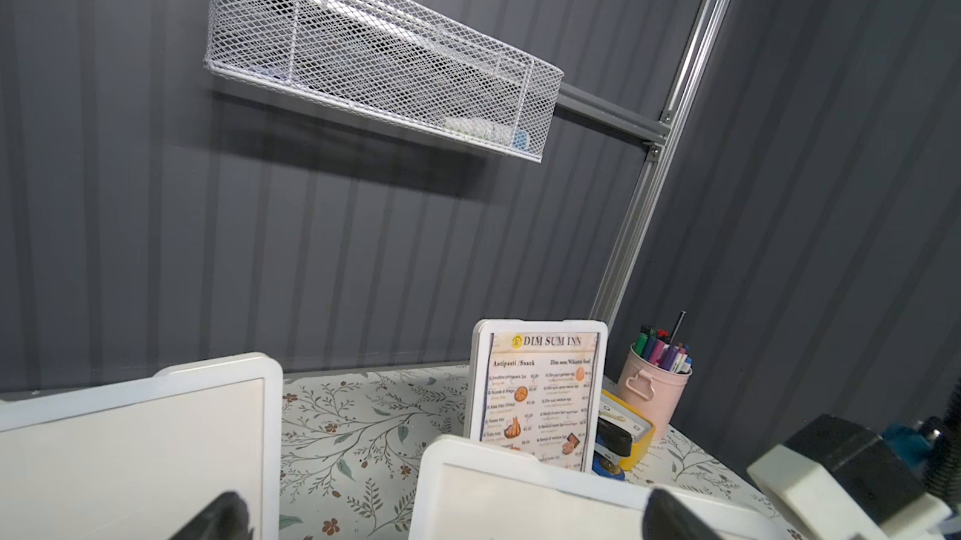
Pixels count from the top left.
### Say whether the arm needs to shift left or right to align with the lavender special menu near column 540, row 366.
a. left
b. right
b

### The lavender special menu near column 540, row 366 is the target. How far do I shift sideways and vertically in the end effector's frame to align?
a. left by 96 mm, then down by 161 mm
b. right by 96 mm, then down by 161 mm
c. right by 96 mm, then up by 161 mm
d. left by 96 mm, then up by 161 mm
b

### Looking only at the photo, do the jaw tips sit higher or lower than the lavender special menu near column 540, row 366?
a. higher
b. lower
b

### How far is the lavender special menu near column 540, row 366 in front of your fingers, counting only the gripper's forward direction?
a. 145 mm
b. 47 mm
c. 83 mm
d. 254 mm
d

